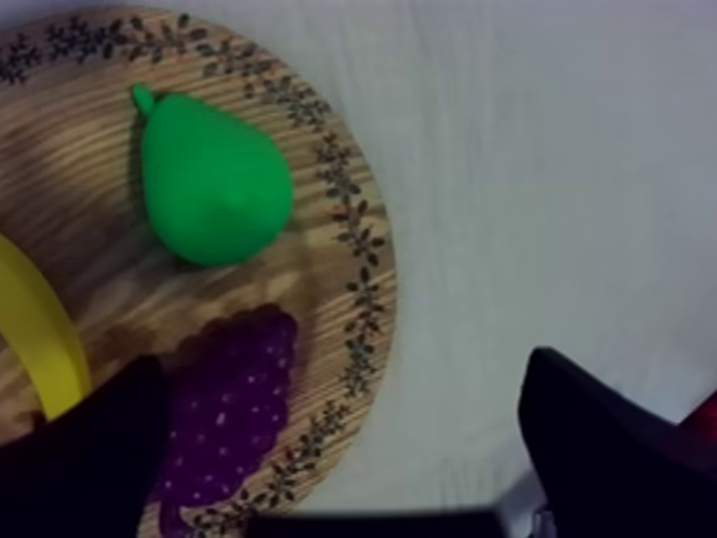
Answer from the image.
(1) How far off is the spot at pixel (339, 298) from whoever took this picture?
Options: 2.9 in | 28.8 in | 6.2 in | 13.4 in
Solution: 13.4 in
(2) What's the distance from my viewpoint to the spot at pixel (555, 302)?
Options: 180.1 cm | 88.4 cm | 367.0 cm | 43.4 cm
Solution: 43.4 cm
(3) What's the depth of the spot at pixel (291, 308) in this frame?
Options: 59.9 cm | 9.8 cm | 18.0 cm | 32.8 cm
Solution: 32.8 cm
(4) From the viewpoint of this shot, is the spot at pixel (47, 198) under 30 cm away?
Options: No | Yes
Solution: Yes
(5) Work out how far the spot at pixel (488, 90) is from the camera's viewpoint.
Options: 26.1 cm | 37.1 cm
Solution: 37.1 cm
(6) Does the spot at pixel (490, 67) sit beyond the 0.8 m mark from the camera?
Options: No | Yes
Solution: No
